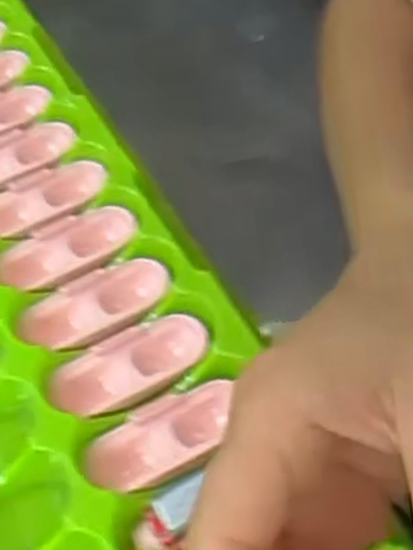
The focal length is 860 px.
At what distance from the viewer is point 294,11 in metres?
1.596

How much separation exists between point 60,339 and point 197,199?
1075mm

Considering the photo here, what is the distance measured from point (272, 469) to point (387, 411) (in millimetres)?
33

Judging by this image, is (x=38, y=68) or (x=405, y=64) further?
(x=38, y=68)

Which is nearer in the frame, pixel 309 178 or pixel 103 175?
pixel 103 175

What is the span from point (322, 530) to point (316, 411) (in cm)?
4.4

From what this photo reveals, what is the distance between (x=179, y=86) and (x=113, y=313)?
4.018 feet

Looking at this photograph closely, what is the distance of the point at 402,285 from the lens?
0.763ft

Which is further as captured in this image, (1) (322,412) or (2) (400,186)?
(2) (400,186)

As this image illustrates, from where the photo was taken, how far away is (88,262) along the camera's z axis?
14.48 inches

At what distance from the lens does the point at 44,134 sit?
16.16 inches

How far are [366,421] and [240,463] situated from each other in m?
0.033

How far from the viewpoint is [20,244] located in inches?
14.66

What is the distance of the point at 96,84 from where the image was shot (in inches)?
58.84

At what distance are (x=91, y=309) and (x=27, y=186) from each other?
0.074m

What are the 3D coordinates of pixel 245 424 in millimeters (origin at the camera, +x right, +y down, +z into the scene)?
(9, 34, 213)

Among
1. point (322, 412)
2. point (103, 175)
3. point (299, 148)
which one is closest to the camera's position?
point (322, 412)

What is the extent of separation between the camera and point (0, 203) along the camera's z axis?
38.7 cm

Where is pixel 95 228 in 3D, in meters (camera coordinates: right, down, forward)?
(-0.049, -0.021, 0.380)

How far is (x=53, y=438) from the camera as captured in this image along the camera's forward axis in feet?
1.028

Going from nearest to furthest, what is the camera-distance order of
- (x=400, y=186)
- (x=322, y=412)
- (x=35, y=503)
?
(x=322, y=412) < (x=400, y=186) < (x=35, y=503)

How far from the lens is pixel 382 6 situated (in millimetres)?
359

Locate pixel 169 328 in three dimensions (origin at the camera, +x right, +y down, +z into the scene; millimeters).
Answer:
(-15, 20, 348)
